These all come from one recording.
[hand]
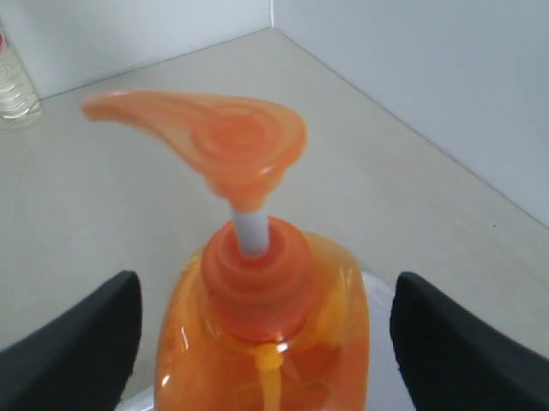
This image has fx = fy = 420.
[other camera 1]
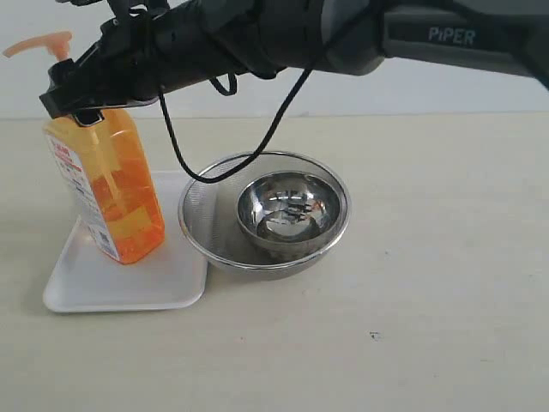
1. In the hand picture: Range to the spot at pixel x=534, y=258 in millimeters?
389
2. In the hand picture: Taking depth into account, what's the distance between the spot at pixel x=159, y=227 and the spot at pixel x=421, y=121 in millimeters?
327
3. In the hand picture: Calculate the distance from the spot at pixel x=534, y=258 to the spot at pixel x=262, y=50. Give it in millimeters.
482
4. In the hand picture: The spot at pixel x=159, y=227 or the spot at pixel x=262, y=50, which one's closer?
spot at pixel x=159, y=227
